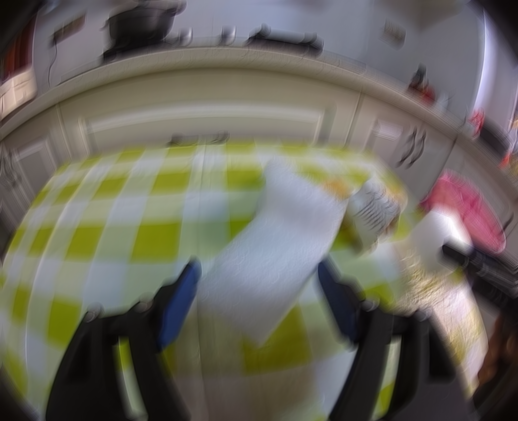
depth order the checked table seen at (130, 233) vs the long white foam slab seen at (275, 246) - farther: The checked table.
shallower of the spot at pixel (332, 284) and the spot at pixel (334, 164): The spot at pixel (332, 284).
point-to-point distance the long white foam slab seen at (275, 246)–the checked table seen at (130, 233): 18.8 centimetres.
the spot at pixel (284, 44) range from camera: 42.4 centimetres.
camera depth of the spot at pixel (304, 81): 34.0 centimetres.
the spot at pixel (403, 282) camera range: 19.0 centimetres.
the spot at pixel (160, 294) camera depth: 8.1 centimetres.
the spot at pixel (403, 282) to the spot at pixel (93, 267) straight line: 37.2 centimetres.
